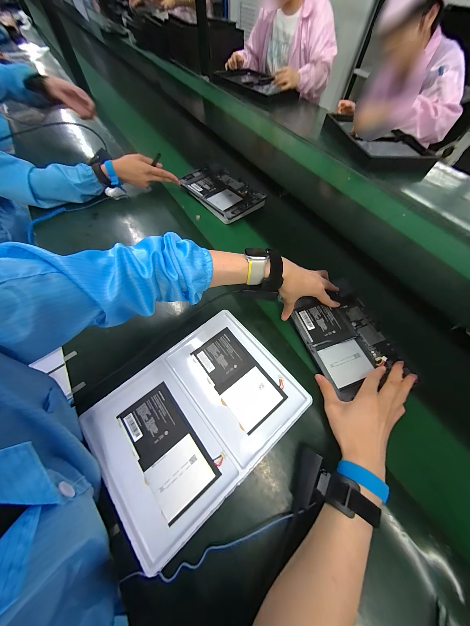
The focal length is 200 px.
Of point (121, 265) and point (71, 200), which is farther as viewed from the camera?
point (71, 200)

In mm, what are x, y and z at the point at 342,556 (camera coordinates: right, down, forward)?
(117, 263, 217)

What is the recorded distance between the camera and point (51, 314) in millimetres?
222

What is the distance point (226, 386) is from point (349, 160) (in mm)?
967

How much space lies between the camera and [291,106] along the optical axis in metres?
1.143

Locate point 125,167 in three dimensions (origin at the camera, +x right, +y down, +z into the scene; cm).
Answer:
(-31.5, -41.8, 57.5)

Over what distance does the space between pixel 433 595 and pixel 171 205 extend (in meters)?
0.878

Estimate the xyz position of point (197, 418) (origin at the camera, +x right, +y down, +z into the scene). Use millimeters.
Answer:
(-65, 180, 342)

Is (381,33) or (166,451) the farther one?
(381,33)

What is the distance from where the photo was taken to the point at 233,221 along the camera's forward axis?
1.889 feet

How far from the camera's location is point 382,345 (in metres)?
0.391

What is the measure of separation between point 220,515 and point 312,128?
1795 mm

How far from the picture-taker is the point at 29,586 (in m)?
0.147

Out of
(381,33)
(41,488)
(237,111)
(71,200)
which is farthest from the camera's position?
(237,111)

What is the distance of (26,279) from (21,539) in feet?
0.719

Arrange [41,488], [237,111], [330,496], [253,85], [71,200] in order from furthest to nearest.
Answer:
[253,85], [237,111], [71,200], [330,496], [41,488]

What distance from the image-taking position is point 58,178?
0.559 metres

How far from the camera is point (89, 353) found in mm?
398

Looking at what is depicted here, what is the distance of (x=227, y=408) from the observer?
34.9 cm

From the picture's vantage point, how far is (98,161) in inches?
22.60

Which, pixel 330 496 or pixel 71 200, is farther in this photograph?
pixel 71 200

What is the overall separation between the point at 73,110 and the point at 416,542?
1.486m

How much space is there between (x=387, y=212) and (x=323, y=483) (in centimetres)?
76.4
